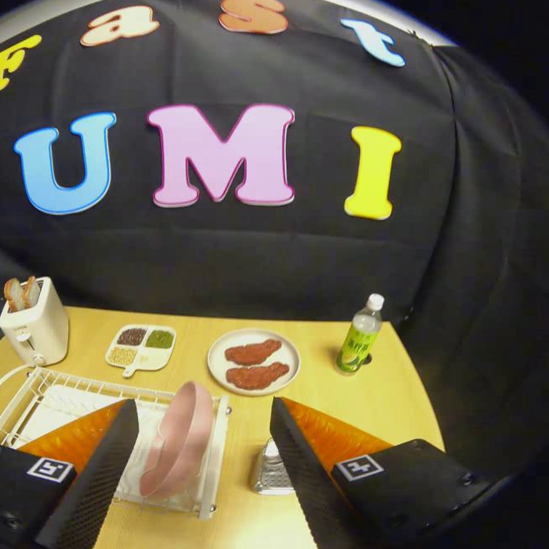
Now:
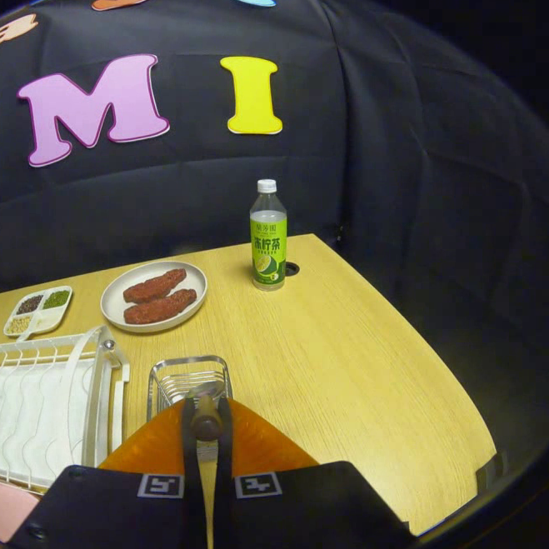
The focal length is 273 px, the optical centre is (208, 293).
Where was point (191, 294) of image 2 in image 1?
[285, 369]
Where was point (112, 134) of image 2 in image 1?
[240, 192]
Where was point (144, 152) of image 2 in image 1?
[264, 215]
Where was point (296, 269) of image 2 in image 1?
[370, 359]
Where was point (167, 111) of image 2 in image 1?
[295, 179]
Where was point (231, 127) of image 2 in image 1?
[347, 207]
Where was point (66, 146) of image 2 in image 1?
[193, 192]
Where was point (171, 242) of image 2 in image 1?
[265, 302]
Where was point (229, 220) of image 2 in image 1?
[320, 295]
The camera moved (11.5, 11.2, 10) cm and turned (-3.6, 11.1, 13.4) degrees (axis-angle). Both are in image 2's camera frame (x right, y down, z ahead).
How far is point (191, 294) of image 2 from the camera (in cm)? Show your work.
Match in image 1: (285, 369)
Lens distortion: too large to triangulate
Estimated depth ≈ 45.3 cm
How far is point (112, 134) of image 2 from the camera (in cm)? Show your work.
Match in image 1: (240, 192)
Lens distortion: too large to triangulate
Estimated depth ≈ 51.7 cm
